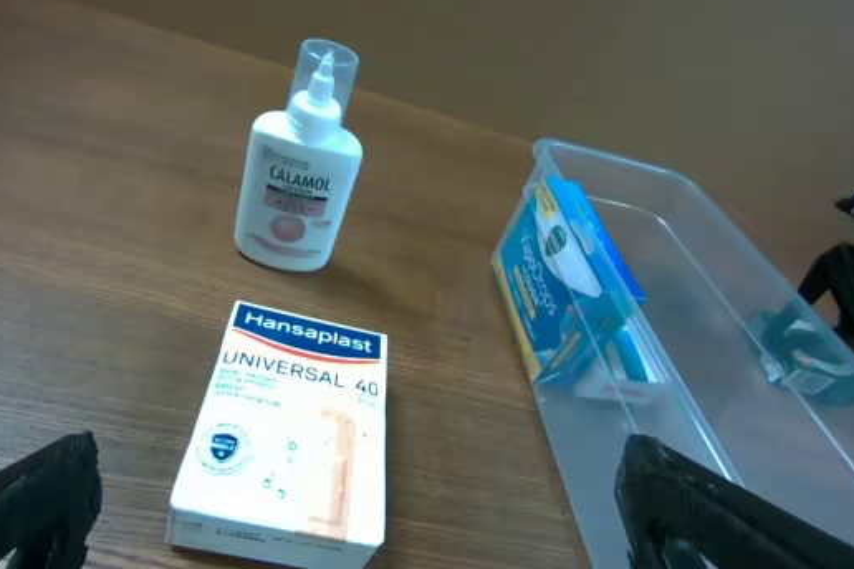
Input: Rotating the image by a half turn, which half holds the container at <796, 442>, right or left?
Output: left
Input: With col = int(2 * x / width), which index would the white Hansaplast box at <278, 500> get, column 0 or column 1?
Output: column 0
Input: Suppose a camera move to centre the white Hansaplast box at <278, 500> is too small. Which side of centre will the white Hansaplast box at <278, 500> still be on, right or left?
Output: left
